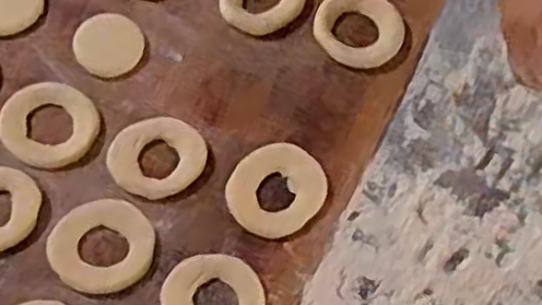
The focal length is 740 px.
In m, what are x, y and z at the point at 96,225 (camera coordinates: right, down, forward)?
(-0.147, 0.062, 0.617)

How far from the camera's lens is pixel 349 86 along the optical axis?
0.68m

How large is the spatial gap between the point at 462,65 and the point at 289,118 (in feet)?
0.57

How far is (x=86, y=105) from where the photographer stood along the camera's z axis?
676 mm

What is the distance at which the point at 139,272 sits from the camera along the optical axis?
0.60m

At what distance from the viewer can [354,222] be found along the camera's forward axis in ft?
2.06

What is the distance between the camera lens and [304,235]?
24.32 inches

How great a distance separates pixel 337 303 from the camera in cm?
59.5

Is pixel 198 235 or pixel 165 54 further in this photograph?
pixel 165 54

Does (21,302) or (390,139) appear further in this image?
(390,139)

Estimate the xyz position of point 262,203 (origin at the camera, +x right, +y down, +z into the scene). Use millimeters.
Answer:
(-7, 44, 630)

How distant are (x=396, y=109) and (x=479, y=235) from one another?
0.449ft

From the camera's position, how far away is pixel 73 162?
652mm

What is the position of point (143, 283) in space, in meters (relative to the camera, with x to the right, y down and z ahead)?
(-0.105, 0.108, 0.598)

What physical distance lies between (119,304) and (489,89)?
15.11 inches

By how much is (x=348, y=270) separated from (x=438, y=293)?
0.07 meters

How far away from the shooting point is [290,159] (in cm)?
64.6

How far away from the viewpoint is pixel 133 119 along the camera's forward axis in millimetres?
673

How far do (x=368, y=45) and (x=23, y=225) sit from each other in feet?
1.15

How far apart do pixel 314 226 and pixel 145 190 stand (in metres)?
0.15
